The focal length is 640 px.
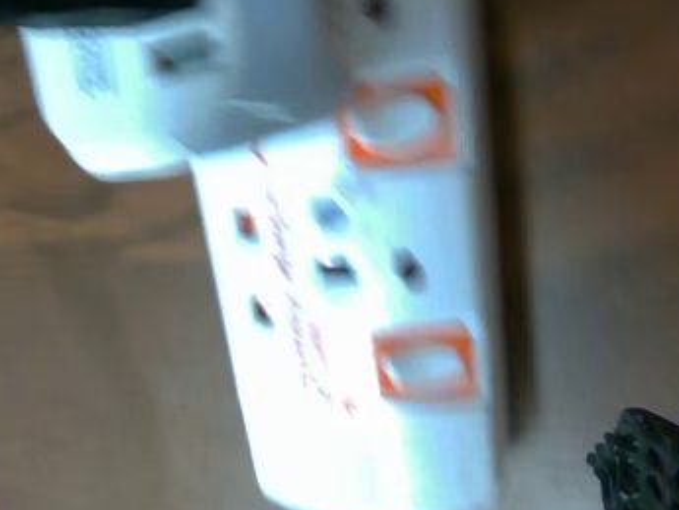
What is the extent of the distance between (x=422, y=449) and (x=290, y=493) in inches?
1.75

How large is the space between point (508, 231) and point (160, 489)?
0.168m

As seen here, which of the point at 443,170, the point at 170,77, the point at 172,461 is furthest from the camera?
the point at 172,461

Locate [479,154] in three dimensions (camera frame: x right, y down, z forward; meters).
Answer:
(0.029, -0.021, 0.138)

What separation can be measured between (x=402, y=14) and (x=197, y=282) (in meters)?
0.109

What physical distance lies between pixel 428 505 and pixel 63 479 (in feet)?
0.613

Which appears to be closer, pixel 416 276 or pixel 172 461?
pixel 416 276

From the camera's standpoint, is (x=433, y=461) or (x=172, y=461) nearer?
(x=433, y=461)

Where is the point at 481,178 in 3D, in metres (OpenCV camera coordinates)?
(0.030, -0.016, 0.140)

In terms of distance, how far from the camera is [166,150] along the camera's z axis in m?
0.117

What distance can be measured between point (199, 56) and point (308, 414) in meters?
0.094

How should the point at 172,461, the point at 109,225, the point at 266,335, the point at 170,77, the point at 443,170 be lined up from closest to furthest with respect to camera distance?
the point at 170,77
the point at 443,170
the point at 266,335
the point at 109,225
the point at 172,461

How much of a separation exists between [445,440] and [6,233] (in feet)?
0.596

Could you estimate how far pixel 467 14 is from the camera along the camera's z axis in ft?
0.428

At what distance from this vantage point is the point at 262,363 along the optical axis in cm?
16.3

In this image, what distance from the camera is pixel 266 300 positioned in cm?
15.6

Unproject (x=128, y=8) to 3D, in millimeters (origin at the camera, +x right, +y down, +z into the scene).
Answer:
(-30, -36, 89)

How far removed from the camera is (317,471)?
0.166m

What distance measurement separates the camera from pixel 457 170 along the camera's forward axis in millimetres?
134

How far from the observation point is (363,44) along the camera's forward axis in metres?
0.123

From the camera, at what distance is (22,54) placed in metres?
0.202

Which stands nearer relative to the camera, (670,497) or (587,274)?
(670,497)

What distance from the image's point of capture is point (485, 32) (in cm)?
14.1
